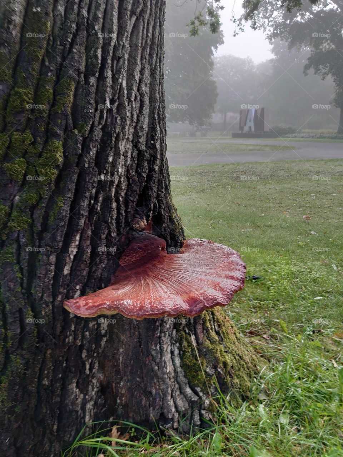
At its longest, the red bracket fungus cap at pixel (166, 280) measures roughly 27.0cm.
